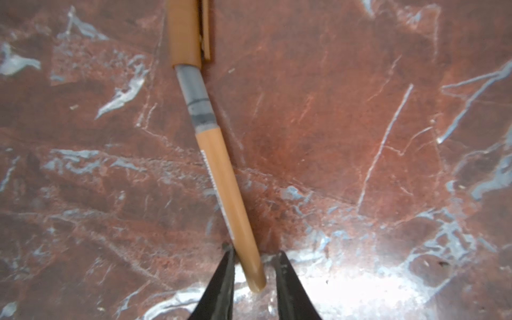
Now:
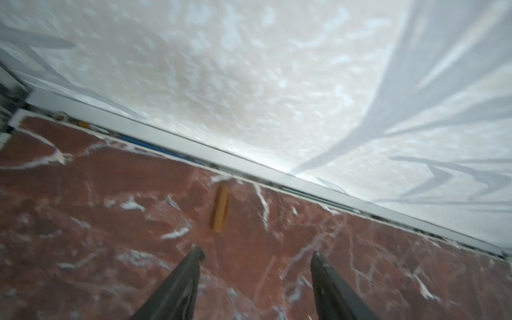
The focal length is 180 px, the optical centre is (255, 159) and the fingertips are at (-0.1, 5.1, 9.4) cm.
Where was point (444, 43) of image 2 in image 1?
out of view
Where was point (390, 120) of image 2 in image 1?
out of view
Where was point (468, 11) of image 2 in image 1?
out of view
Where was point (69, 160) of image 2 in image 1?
out of view
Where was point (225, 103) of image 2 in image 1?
out of view
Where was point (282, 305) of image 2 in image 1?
[447, 207]
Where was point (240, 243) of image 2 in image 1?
[290, 76]
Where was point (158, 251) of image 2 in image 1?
[104, 142]
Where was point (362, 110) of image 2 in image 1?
out of view
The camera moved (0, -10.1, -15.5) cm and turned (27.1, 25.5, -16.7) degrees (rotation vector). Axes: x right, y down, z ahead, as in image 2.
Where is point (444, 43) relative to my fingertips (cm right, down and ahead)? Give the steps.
Same point in image 1: out of view, so can't triangulate
Depth by eye: about 10.7 cm
Right of the camera: about 11.3 cm
Down from the camera: about -6.5 cm
From the fingertips = (right, down, depth) - fingertips = (11.3, -6.5, 10.7) - (-0.1, 5.1, 9.4) = (11.4, -11.6, 1.3) cm
Between the fingers? no
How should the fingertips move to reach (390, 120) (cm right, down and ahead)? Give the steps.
Same point in image 1: out of view, so can't triangulate
Depth by eye: about 17.0 cm
Right of the camera: about 12.8 cm
Down from the camera: about -3.4 cm
From the fingertips = (right, down, depth) - fingertips = (12.8, -3.4, 17.0) - (-0.1, 5.1, 9.4) = (12.9, -8.5, 7.6) cm
Between the fingers? no
